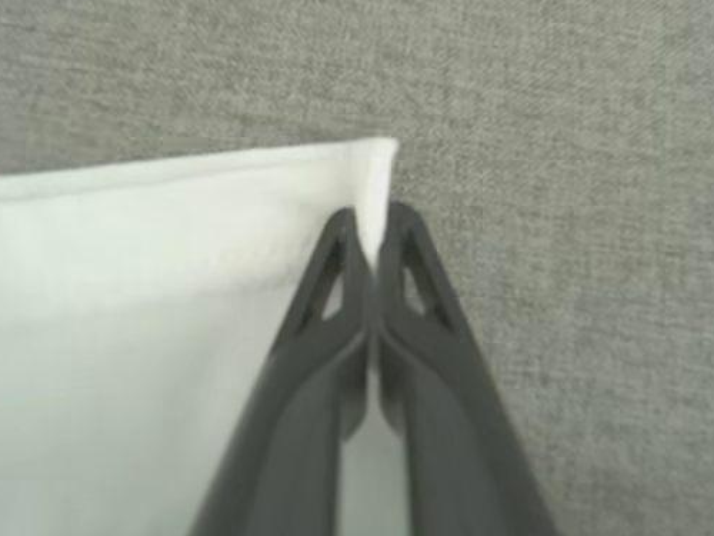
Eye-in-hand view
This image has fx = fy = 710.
If I drew a straight line from pixel (701,492) to pixel (603,100), how long would it be? I need it in mm. Format: JSON -> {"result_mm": 68}
what is distance of pixel (366,113) to the camera
I need it in mm. Format: JSON -> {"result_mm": 119}
I'd like the distance from the camera to pixel (149,153). I need it in mm. Format: JSON -> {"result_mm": 111}
If I'm looking through this camera, how far away is pixel (544,57)? I need it in mm. Format: JSON -> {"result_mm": 127}
In this picture, how far from the camera is pixel (603,100)? I need it in mm. Format: JSON -> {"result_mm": 127}
90 mm — is pixel (701,492) closer than that to the camera? Format: JSON -> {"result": false}
What distance is pixel (557,390) from the camera at? I need it in mm. Format: JSON -> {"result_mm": 119}
